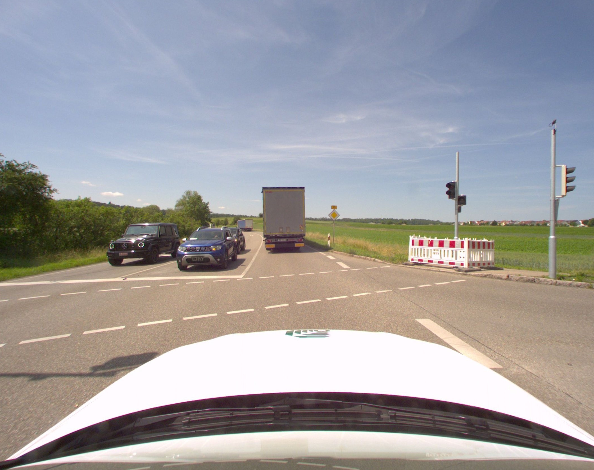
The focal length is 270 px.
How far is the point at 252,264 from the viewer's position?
468 inches

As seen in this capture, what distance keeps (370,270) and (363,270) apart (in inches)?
10.7

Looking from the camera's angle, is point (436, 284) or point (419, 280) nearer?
point (436, 284)

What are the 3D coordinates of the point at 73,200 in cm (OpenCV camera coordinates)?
(-2118, -326, 2632)

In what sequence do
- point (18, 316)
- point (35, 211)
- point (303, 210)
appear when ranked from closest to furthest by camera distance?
point (18, 316) < point (303, 210) < point (35, 211)

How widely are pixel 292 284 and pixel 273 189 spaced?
9245mm

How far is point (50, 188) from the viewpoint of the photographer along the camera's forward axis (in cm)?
2055

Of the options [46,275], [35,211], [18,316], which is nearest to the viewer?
[18,316]

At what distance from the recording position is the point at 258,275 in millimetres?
9060

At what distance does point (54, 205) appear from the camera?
25.0 m

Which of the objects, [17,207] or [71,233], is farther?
[71,233]

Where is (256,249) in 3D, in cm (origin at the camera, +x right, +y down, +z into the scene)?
(-296, 104, 1994)

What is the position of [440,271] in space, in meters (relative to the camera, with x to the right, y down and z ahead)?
(4.95, 1.25, 9.29)

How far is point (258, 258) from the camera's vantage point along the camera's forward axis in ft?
47.6

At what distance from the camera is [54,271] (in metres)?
11.9

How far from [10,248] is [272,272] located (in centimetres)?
1978

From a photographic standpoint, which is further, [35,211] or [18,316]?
[35,211]

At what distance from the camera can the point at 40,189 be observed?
2006 centimetres

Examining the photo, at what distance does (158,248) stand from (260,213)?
18.3 feet

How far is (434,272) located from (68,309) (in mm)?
9893

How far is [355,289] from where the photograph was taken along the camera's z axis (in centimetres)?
682

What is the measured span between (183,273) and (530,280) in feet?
35.5

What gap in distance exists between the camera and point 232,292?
6.62 meters
